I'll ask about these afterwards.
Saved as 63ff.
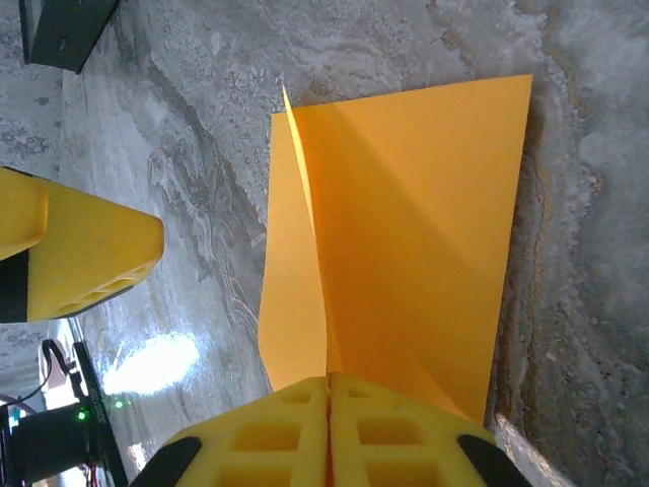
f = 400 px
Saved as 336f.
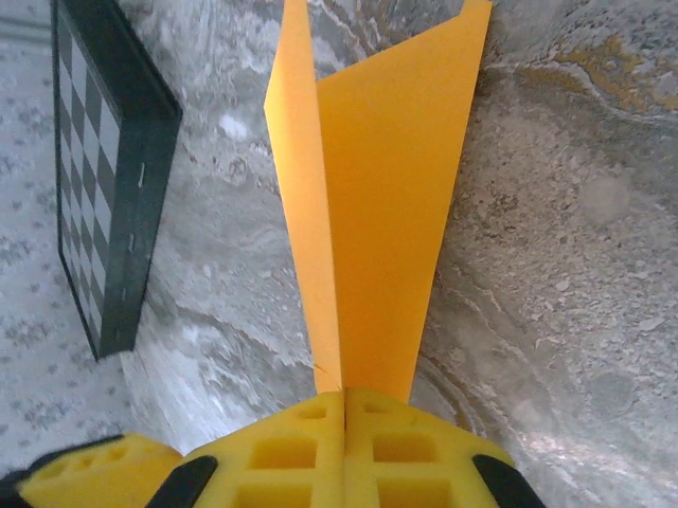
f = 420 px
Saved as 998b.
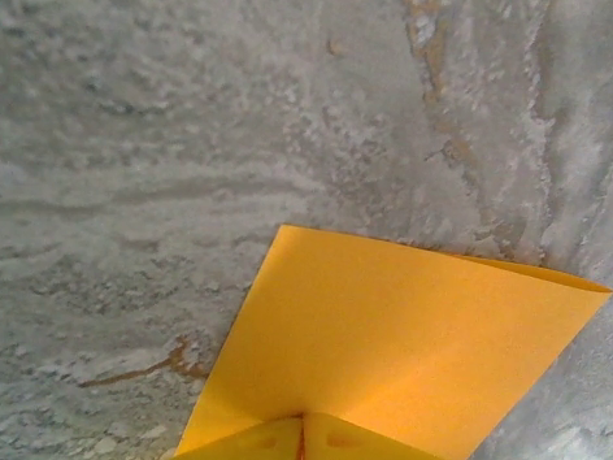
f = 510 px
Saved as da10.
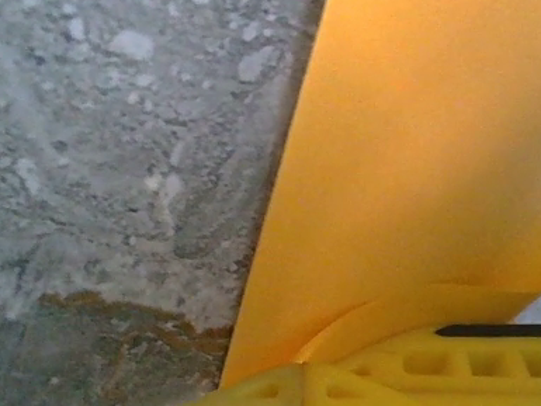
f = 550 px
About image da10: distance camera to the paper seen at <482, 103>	9.8 centimeters
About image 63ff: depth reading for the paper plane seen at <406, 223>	10.5 centimeters
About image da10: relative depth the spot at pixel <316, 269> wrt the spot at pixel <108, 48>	3.8 centimeters
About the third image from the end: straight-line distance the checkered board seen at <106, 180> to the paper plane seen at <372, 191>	26.1 centimeters
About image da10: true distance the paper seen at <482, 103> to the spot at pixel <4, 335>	8.3 centimeters
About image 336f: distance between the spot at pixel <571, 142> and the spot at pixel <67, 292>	64.7 centimeters
